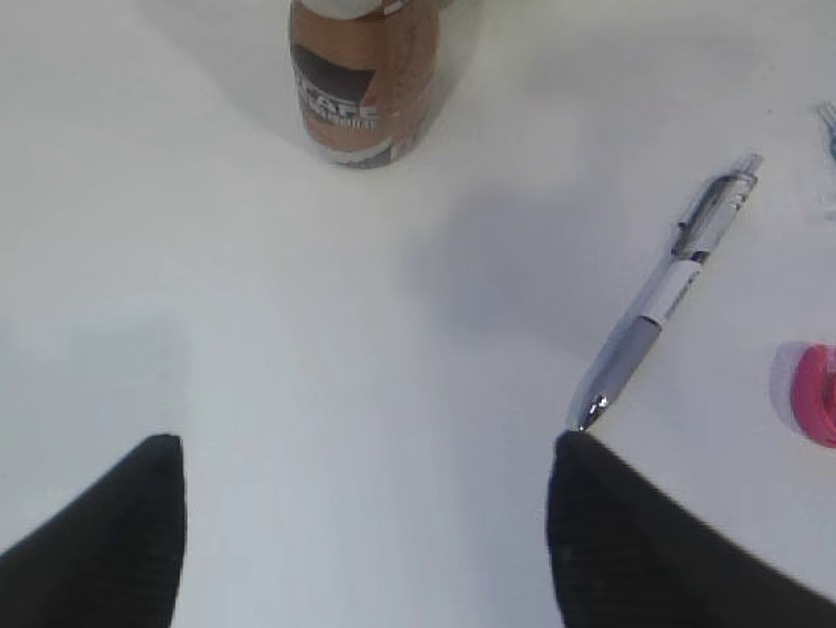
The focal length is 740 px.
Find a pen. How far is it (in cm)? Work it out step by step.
Location: (709, 217)
Edge pixels: (574, 425), (746, 159)
Size in the image = sqrt((746 - 574)^2 + (425 - 159)^2) = 317 px
Actual size: about 14.8 cm
Distance = focal length * actual size / size in the image = 740 * 14.8 / 317 = 34.5 cm
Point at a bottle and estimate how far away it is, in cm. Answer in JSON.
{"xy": [363, 26], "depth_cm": 24.7}
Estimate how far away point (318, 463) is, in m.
0.32
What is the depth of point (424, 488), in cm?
31.3
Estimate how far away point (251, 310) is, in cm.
33.3
